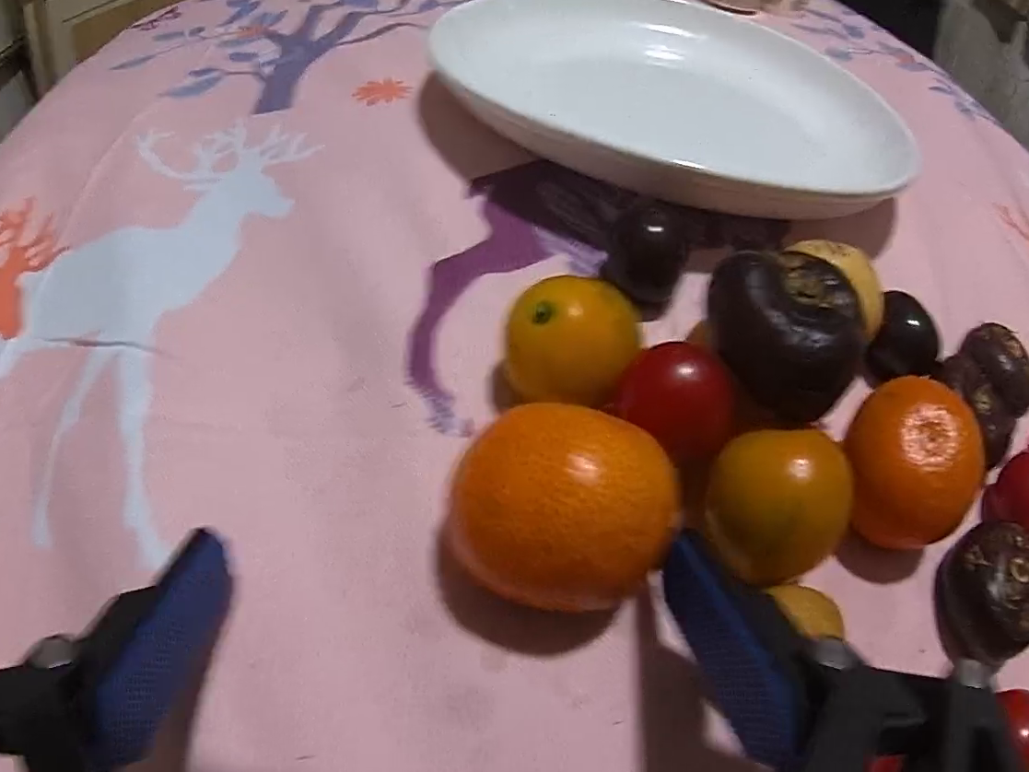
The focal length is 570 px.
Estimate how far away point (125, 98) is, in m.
0.32
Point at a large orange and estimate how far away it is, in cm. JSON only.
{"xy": [567, 504], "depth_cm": 9.4}
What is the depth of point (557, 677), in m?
0.11
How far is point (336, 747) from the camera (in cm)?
10.2
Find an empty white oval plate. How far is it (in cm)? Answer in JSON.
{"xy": [672, 89], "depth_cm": 26.5}
